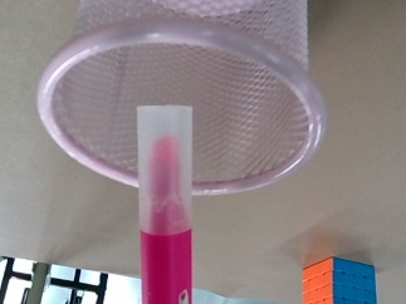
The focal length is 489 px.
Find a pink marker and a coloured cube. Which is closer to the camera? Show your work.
Pink marker: at (166, 270), depth ≈ 13.6 cm
Coloured cube: at (341, 288), depth ≈ 52.3 cm
Compare the depths: 13.6 < 52.3
Closer to the camera: pink marker
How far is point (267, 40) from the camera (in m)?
0.115
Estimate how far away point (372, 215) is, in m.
0.428
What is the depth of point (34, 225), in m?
0.512
